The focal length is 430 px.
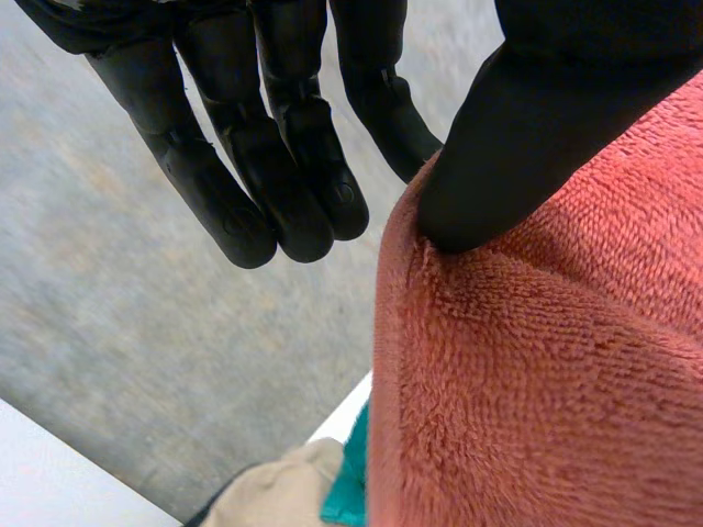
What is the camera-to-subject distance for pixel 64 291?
0.519 m

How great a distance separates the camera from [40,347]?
0.517m

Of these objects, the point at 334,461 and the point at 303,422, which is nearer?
the point at 334,461

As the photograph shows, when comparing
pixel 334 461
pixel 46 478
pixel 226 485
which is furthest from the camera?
pixel 226 485

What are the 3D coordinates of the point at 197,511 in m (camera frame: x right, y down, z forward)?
(-0.218, 0.343, 0.600)

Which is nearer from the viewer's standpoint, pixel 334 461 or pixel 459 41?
pixel 334 461

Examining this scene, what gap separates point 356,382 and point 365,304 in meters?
0.121

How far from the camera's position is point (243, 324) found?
0.592 m

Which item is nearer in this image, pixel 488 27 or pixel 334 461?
pixel 334 461

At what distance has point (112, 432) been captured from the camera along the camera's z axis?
0.553 m

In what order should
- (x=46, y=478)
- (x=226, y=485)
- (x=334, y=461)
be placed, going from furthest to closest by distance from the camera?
(x=226, y=485) > (x=46, y=478) > (x=334, y=461)

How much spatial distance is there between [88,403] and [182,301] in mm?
171

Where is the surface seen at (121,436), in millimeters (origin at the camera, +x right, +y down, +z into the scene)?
(-301, 221, 557)

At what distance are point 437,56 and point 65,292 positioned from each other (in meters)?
0.604

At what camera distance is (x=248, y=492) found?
0.405 meters

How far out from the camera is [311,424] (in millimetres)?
638

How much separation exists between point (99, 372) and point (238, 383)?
17.4 centimetres

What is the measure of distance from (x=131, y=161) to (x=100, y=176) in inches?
1.55

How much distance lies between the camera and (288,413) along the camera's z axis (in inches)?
24.63

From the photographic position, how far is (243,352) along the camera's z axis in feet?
1.955

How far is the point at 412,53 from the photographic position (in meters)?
0.632

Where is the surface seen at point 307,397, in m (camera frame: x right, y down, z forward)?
(-0.067, 0.192, 0.632)

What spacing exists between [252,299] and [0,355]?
0.977ft
